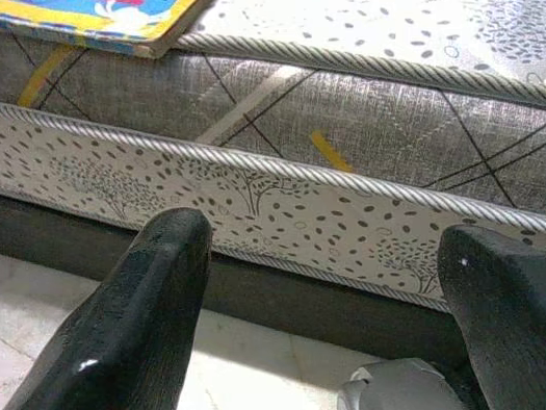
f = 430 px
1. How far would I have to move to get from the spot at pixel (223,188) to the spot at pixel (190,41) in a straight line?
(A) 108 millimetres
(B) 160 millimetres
A
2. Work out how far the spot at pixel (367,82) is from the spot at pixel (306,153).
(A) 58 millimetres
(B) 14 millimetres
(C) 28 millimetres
A
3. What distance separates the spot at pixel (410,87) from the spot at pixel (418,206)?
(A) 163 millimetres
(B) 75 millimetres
B
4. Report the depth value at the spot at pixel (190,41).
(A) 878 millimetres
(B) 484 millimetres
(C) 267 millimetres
C
